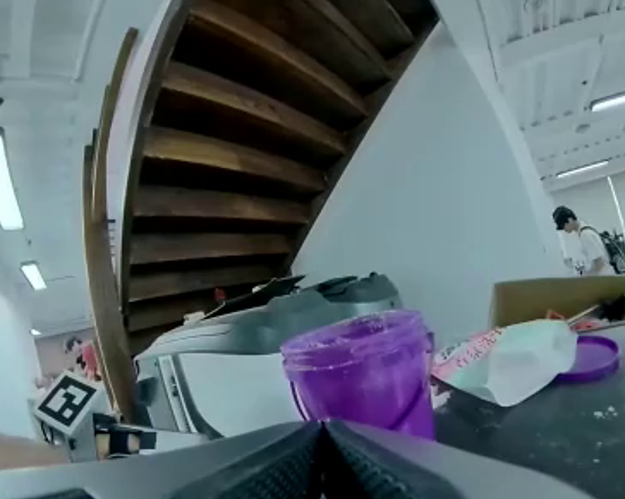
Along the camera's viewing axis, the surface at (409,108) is 1.476 m out.
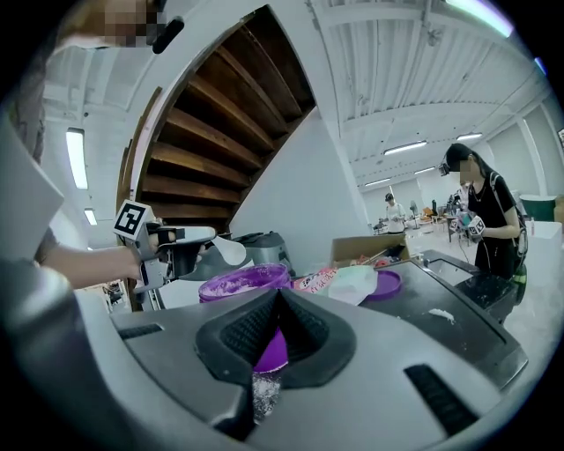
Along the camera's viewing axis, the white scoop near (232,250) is 0.258 m out.
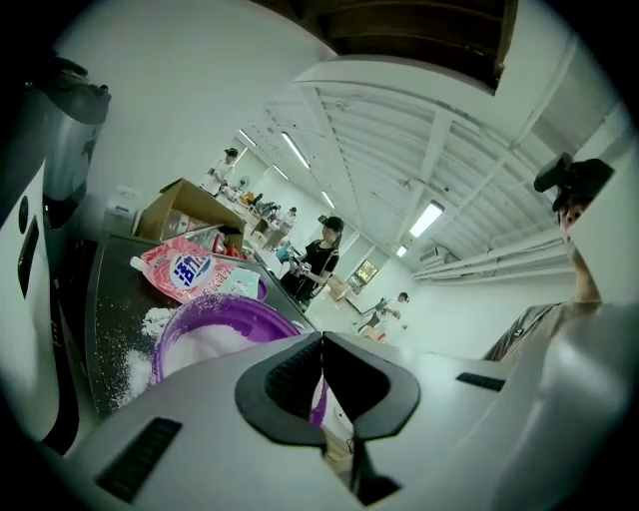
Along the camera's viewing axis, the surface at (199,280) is 0.265 m out.
